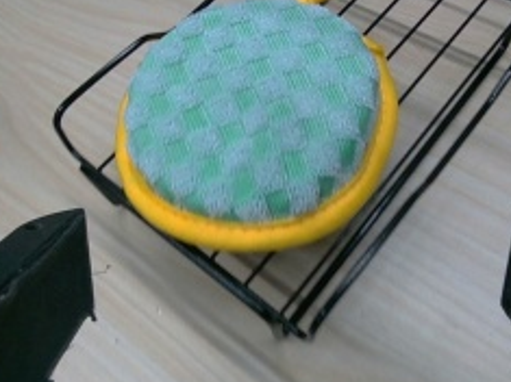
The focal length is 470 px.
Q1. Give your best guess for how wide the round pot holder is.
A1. About 0.117 m

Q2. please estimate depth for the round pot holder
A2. About 0.178 m

